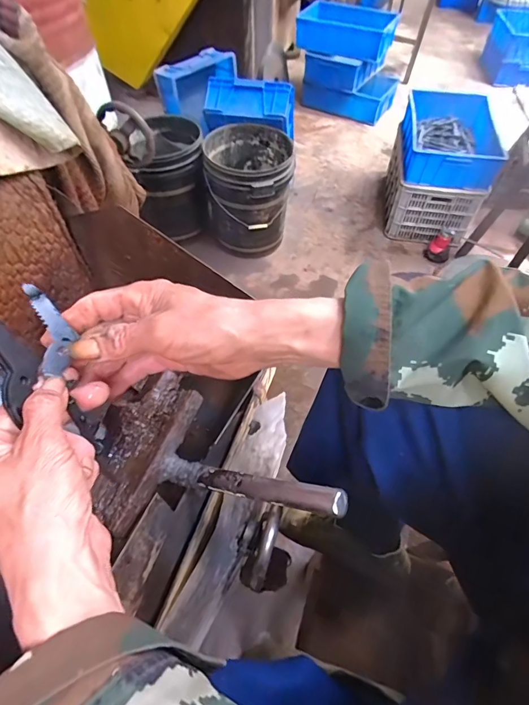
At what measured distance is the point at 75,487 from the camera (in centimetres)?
22.3

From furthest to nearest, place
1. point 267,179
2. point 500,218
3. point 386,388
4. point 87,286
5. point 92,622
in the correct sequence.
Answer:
point 500,218, point 267,179, point 87,286, point 386,388, point 92,622

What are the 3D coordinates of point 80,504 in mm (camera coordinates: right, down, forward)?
(-102, 85, 221)

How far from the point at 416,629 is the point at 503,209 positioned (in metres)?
2.259

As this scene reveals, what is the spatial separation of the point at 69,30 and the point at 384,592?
210.7 cm

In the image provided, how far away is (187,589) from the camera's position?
411mm

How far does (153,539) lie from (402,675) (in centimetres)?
49.6

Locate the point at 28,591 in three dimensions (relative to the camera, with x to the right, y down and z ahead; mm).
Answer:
(-112, 114, 188)

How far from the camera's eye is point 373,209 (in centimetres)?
219.0

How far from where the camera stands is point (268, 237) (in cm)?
178.2

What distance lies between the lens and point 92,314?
29.1cm

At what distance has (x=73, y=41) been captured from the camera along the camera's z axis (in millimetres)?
1584

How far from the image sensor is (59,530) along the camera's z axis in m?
0.207

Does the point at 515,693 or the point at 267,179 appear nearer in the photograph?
the point at 515,693

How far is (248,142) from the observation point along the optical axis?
176.7 centimetres

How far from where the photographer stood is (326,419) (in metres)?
0.573

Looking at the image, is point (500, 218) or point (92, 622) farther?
point (500, 218)

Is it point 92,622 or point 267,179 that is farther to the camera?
point 267,179

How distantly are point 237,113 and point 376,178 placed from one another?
3.401ft

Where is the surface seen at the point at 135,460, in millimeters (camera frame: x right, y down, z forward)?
(-122, 103, 376)

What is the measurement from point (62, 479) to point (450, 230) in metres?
2.016

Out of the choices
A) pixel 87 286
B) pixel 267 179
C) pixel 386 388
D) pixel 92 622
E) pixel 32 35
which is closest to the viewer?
pixel 92 622
